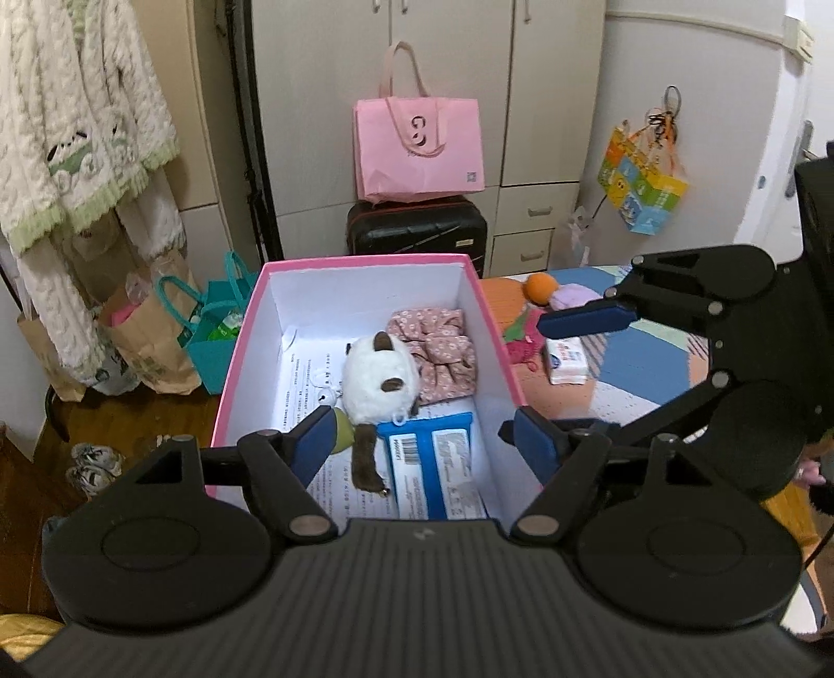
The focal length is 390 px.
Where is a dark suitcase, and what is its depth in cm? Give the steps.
Position in the image: (447, 225)
Opposite edges: (348, 215), (486, 239)
Span in pixels = sqrt((486 - 348)^2 + (239 - 215)^2) = 140 px
Real span: about 36.6 cm
Depth = focal length * real span / span in pixels = 390 * 36.6 / 140 = 102.0 cm
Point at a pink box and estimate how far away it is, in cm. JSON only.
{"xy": [308, 307], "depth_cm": 39.7}
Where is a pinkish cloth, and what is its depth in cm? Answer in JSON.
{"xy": [432, 335], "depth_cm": 37.2}
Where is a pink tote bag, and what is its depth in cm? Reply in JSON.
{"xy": [415, 149], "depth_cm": 88.9}
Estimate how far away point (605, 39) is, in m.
0.927
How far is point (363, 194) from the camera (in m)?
0.901
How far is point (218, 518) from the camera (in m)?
0.057
